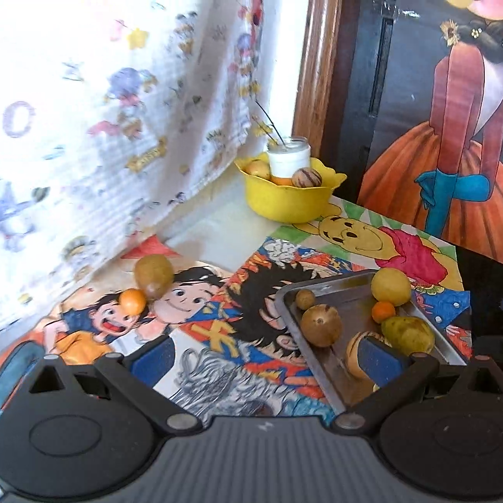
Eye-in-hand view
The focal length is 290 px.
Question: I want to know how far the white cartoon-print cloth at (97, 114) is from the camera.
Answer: It's roughly 8.5 inches from the lens.

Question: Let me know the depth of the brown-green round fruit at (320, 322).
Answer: Somewhere near 12.4 inches.

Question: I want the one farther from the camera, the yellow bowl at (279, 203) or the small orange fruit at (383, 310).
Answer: The more distant is the yellow bowl.

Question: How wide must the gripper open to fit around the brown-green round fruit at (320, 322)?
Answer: About 1.8 inches, judging by the image.

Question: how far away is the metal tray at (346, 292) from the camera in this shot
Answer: The camera is 16.2 inches from the metal tray at (346, 292).

